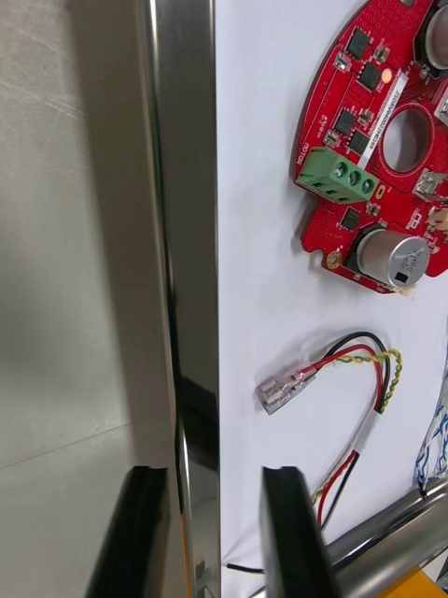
Q: If the camera pans right, does the green connector leave the frame later or earlier than whatever is at the centre right now?
A: Later.
Q: Would the left arm have the shorter reach to the green connector, if arms stood at the photo's left and right edges?
A: No.
